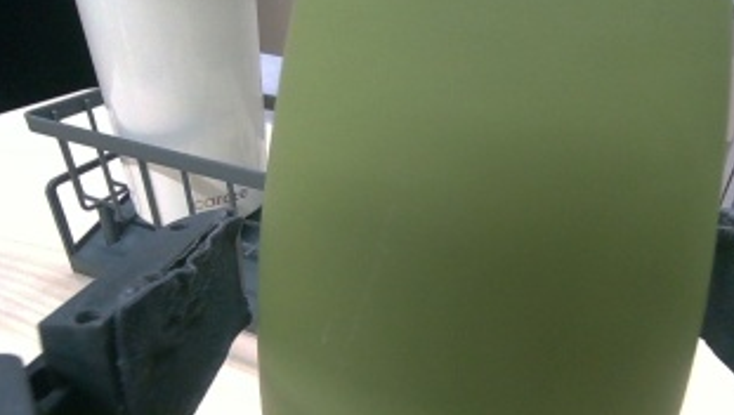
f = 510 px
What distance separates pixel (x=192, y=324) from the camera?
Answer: It's 7.9 centimetres away.
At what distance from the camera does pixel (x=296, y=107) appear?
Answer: 6.1 centimetres from the camera.
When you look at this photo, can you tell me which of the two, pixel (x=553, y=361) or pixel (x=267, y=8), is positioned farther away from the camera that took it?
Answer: Pixel (x=267, y=8) lies farther out.
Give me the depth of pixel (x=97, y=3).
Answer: Maybe 23.0 centimetres.
